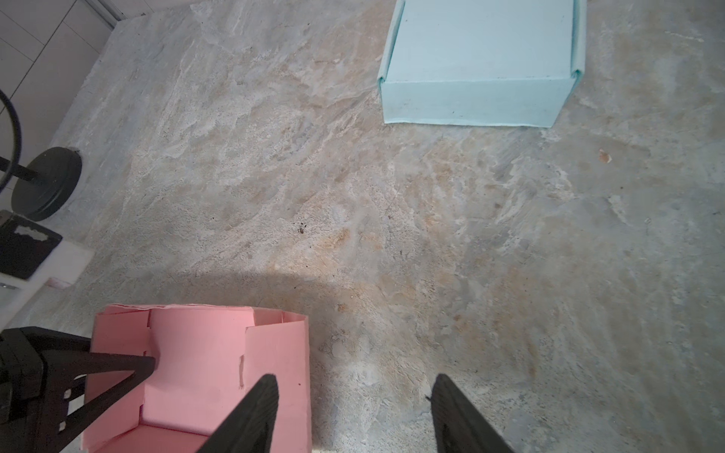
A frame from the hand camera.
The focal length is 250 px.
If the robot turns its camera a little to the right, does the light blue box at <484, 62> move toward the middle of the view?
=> yes
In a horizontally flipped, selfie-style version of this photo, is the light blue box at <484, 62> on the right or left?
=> left
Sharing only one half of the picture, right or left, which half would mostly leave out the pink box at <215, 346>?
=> right
